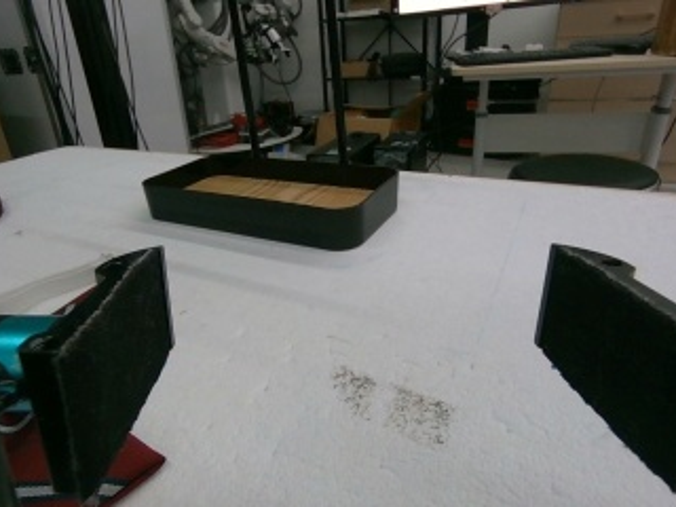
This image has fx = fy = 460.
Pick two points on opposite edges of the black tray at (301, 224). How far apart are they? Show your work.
Actual size ≈ 20.1 cm
Opposite edges: (143, 191), (394, 211)
Apparent size = √((394 - 143)² + (211 - 191)²) = 252 px
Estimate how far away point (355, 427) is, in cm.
17.1
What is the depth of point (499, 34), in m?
2.656
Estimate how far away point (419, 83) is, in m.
3.020
